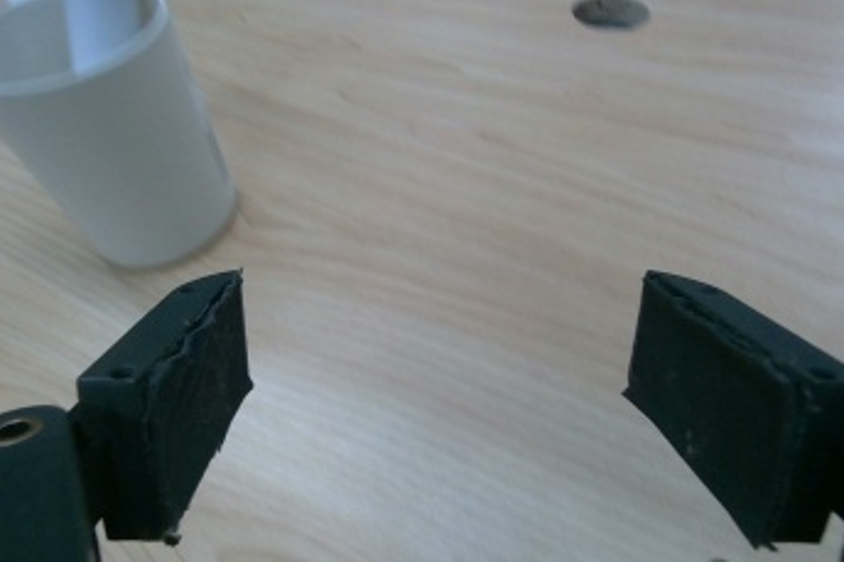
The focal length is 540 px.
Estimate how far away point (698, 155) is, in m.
0.262
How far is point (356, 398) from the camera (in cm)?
19.5
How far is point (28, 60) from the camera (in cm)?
20.5
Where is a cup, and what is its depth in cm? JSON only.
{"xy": [104, 126], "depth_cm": 18.5}
